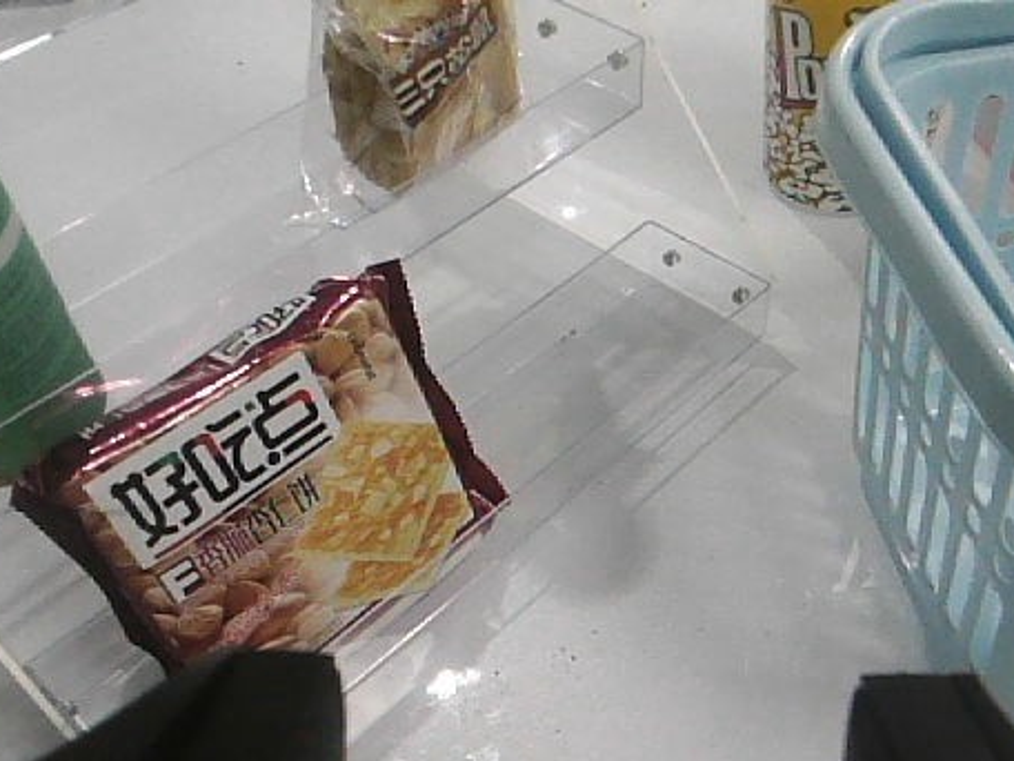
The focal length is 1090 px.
After spinning the image half a turn, is the maroon-edged cracker packet located at (287, 488) on the left-hand side?
no
Does a leftward nudge carry the maroon-edged cracker packet located at (287, 488) toward the centre or away from the centre of the image?
away from the centre
